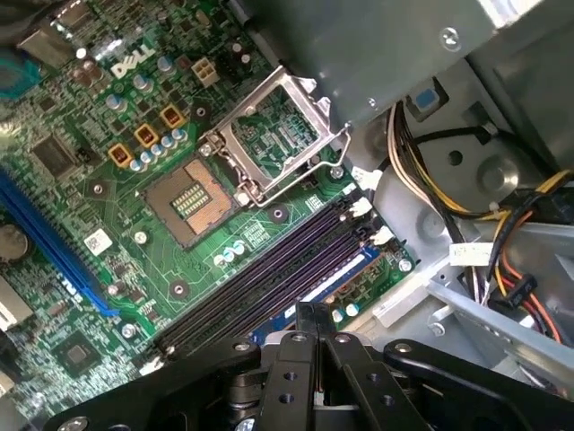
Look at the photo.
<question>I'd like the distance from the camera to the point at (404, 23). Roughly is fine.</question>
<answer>From the lens, the point at (404, 23) is about 10cm away.</answer>
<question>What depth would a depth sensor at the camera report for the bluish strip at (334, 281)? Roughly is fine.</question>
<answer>Relative to the camera, the bluish strip at (334, 281) sits at a depth of 19cm.</answer>
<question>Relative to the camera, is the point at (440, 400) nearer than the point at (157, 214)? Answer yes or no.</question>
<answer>yes</answer>
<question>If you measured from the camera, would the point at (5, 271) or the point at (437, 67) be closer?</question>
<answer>Of the point at (437, 67) and the point at (5, 271), the one nearer the lens is the point at (437, 67).</answer>
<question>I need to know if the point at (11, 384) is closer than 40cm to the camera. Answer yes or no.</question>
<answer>yes</answer>
